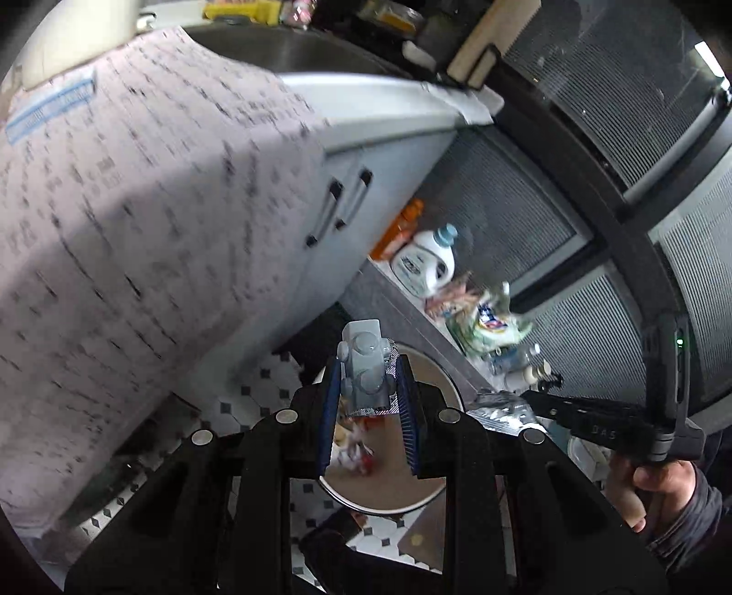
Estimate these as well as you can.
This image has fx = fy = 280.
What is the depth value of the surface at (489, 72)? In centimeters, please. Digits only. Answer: 41.2
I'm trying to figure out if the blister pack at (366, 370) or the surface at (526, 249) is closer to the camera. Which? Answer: blister pack at (366, 370)
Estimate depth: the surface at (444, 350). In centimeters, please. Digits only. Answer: 90.0
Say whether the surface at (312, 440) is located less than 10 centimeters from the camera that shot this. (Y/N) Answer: Y
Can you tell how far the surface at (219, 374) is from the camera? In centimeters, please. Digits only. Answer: 58.6
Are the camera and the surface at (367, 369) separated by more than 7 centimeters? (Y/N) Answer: Y
